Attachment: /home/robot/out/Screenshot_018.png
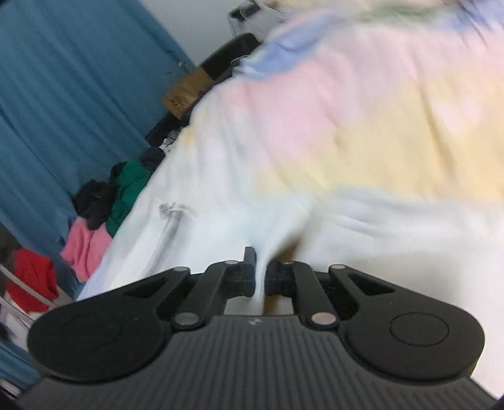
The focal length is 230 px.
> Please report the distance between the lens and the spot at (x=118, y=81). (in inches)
Approximately 43.3 in.
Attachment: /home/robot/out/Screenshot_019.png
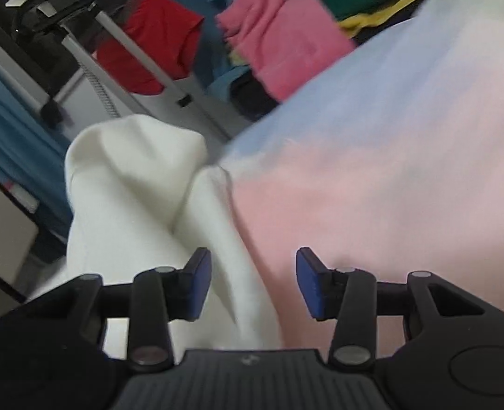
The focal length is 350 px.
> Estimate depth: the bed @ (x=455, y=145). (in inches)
Approximately 7.3 in.
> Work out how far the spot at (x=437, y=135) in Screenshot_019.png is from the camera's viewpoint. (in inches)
Approximately 7.8 in.
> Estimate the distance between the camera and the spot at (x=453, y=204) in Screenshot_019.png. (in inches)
Approximately 6.7 in.
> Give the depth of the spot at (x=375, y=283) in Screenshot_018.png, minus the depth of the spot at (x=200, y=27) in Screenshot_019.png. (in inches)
-32.7 in.
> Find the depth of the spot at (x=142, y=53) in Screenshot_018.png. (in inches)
Approximately 45.4 in.
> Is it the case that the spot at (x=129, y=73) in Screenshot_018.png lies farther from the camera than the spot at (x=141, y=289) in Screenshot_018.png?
Yes.
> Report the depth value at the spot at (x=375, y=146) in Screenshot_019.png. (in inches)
Approximately 8.9 in.
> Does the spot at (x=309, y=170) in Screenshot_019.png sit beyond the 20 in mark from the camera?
No.
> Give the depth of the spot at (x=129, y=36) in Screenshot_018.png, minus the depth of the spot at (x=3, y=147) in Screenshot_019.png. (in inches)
-15.9 in.
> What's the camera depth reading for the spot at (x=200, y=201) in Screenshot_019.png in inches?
Approximately 10.3 in.
